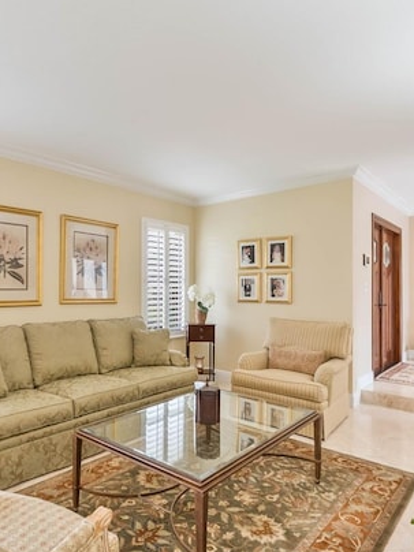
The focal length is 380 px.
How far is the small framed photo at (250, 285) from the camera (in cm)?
485.7
